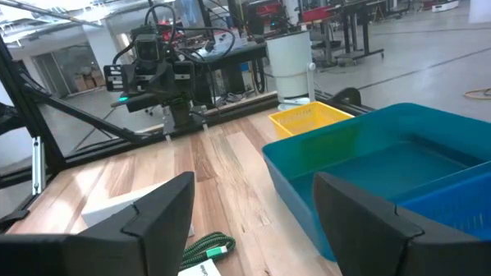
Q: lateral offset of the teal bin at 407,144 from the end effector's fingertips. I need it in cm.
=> right: 27.9
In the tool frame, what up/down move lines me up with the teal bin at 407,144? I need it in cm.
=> down: 10.8
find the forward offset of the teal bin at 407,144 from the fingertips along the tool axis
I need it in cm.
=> 30.1
